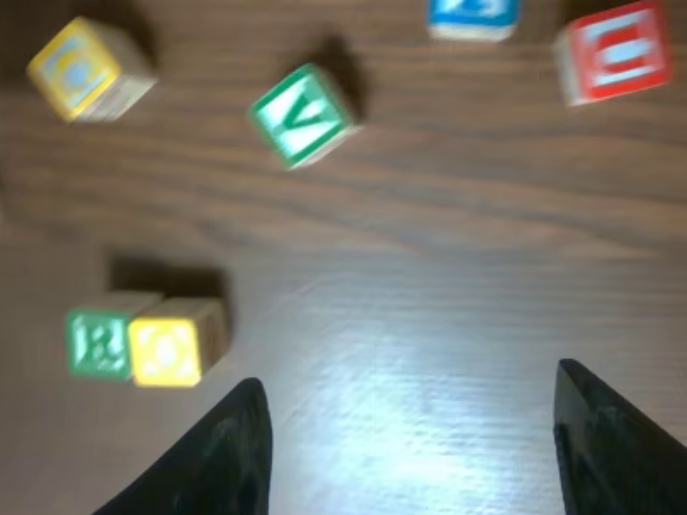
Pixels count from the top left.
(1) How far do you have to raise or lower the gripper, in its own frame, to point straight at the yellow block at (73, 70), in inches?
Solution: up by 1.2
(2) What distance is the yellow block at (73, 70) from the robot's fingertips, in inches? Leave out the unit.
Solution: 8.2
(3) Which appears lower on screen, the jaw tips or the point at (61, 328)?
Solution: the jaw tips
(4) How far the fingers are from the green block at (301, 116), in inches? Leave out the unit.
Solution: 5.8
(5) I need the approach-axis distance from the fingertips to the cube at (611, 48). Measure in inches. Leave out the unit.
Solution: 5.2
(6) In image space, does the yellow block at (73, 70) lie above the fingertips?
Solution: yes
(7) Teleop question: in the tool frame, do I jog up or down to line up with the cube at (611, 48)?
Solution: up
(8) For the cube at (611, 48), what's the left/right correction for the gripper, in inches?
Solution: right by 3.0
